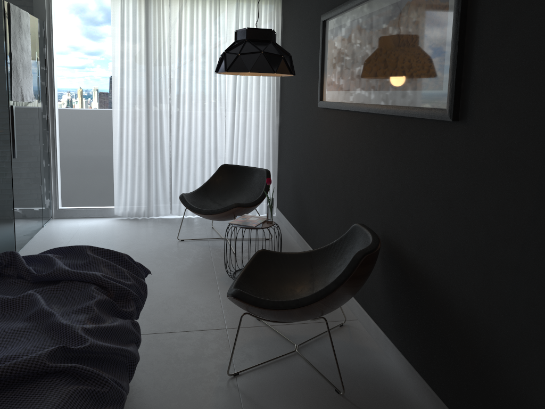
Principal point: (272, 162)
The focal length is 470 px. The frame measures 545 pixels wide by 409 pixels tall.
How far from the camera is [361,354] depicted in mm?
2626

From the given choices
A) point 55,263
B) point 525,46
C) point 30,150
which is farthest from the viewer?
point 30,150

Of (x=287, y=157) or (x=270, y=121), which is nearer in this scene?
(x=287, y=157)

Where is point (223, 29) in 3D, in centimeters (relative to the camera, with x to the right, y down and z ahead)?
(-54, -147, 517)

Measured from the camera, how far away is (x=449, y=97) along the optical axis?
1.97 m

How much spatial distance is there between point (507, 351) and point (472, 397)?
332mm

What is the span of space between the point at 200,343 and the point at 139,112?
3102mm

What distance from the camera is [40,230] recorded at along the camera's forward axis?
4.74 metres

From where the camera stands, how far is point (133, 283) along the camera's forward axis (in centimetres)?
223

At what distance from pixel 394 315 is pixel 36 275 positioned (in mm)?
1795

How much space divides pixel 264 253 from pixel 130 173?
2820mm

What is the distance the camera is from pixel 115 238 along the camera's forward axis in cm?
455

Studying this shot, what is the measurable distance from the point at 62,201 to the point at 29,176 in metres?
0.90

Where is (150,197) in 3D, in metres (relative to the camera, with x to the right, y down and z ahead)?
(-1.37, 0.40, 5.29)

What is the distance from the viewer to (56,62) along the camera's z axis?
5.02m

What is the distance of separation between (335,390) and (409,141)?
128 cm

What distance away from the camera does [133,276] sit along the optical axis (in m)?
2.31

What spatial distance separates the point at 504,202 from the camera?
1.69 metres

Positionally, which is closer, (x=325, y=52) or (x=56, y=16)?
(x=325, y=52)

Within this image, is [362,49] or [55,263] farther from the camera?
[362,49]

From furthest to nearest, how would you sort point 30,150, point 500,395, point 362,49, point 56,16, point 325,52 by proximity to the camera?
point 56,16 → point 30,150 → point 325,52 → point 362,49 → point 500,395

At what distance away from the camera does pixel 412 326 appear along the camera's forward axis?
2355mm

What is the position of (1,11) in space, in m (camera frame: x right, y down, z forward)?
(-2.15, -1.20, 3.74)
